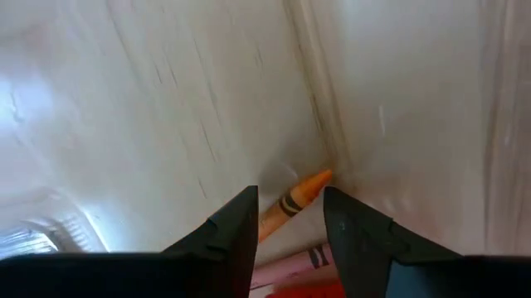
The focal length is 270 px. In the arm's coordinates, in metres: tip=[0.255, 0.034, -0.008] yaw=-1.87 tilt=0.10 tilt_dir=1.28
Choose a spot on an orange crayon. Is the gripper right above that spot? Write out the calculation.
Orange crayon: pixel (296, 200)
Spot straight below the gripper: (292, 198)
Gap right in the picture ≈ 0.002 m
Gap up in the picture ≈ 0.000 m
Picture right, in the arm's axes = (cos(yaw), sin(yaw)) = (cos(-1.87), sin(-1.87)) = (-0.295, -0.956)
Picture up, in the arm's axes = (-sin(yaw), cos(yaw)) = (0.956, -0.295)
Move = gap right × picture right + gap up × picture up = 0.002 × (-0.295, -0.956) + 0.000 × (0.956, -0.295) = (-0.001, -0.002) m
Goal = tip + move = (0.255, 0.034) + (-0.001, -0.002) = (0.254, 0.032) m
Distance to move = √((-0.001)² + (-0.002)²) = 0.002 m
Lined up (within 0.02 m)? 0.002 < 0.02, so yes
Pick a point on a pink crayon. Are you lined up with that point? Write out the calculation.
Pink crayon: pixel (292, 266)
Spot straight below the gripper: (292, 198)
Gap right in the picture ≈ 0.001 m
Gap up in the picture ≈ -0.037 m
Picture right, in the arm's axes = (cos(yaw), sin(yaw)) = (cos(-1.87), sin(-1.87)) = (-0.295, -0.956)
Picture up, in the arm's axes = (-sin(yaw), cos(yaw)) = (0.956, -0.295)
Move = gap right × picture right + gap up × picture up = 0.001 × (-0.295, -0.956) + (-0.037) × (0.956, -0.295) = (-0.036, 0.010) m
Goal = tip + move = (0.255, 0.034) + (-0.036, 0.010) = (0.219, 0.044) m
Distance to move = √((-0.036)² + 0.010²) = 0.037 m
Lined up (within 0.02 m)? 0.037 ≥ 0.02, so no
